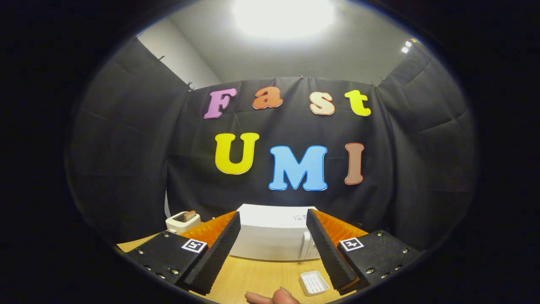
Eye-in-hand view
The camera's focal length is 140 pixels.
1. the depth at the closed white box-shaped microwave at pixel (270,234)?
17.2 in
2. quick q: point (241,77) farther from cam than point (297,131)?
Yes
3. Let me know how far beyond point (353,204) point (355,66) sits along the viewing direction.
31.0 in
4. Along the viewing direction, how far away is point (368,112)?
32.1 in
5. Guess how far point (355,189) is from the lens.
29.0 in
